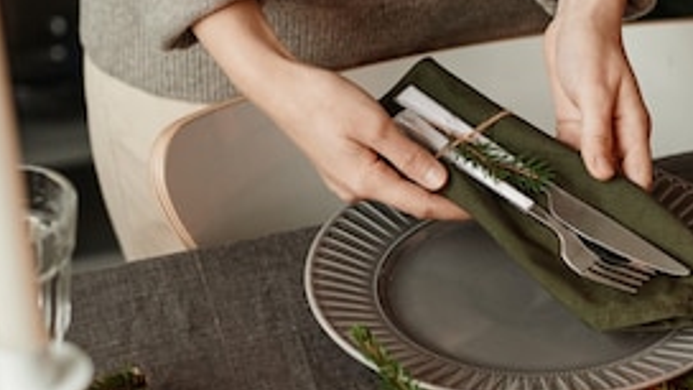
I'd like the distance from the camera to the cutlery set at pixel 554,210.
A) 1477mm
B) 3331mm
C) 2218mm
A
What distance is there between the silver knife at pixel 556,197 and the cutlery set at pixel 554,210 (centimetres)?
1.0cm
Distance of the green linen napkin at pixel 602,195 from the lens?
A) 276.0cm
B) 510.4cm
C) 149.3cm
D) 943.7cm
C
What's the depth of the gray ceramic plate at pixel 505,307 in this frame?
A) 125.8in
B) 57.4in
B
